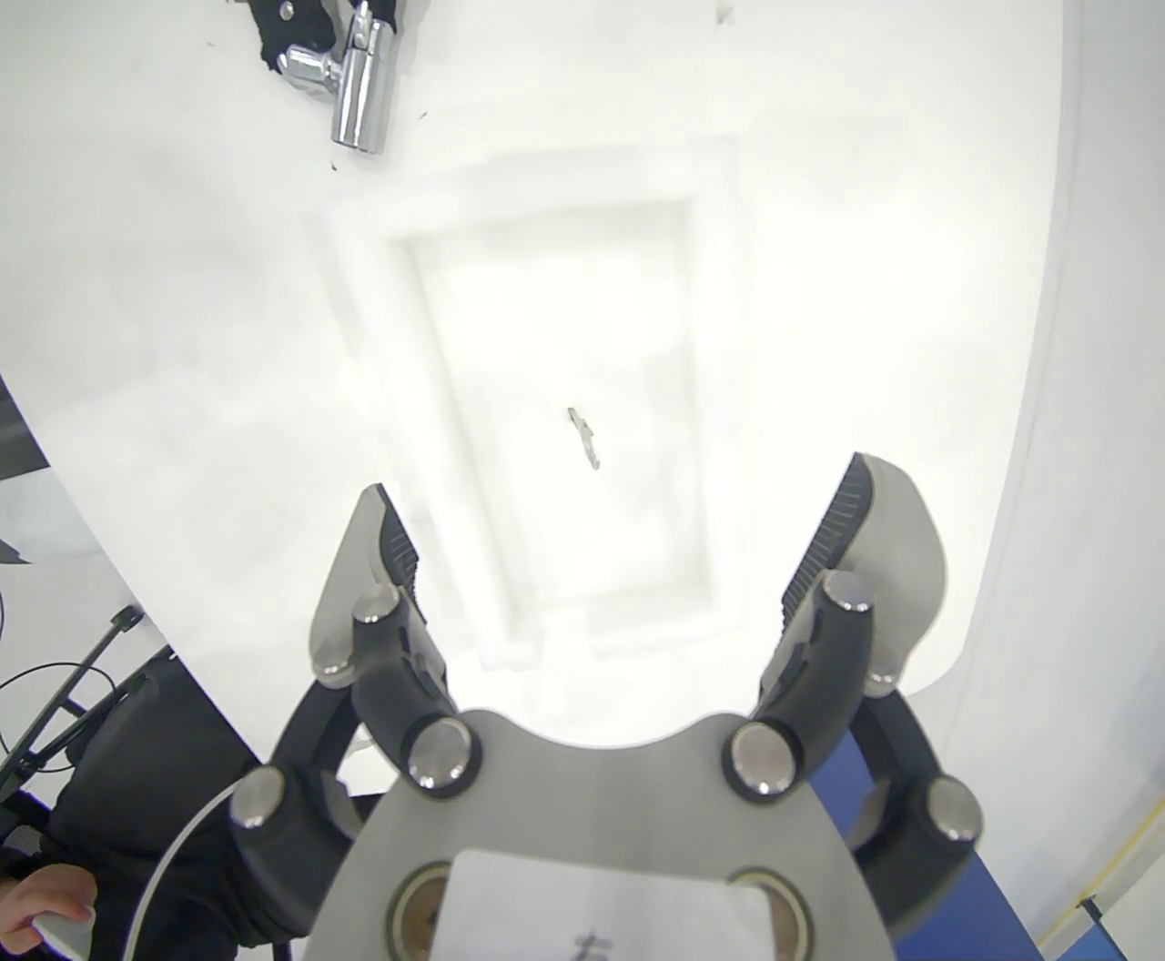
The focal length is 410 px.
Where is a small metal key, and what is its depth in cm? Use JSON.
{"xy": [586, 440], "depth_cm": 26.7}
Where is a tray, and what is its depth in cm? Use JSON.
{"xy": [363, 271], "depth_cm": 21.6}
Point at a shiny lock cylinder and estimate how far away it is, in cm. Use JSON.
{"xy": [359, 93], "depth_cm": 18.1}
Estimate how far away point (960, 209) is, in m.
0.226
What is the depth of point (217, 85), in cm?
17.7
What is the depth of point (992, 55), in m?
0.197
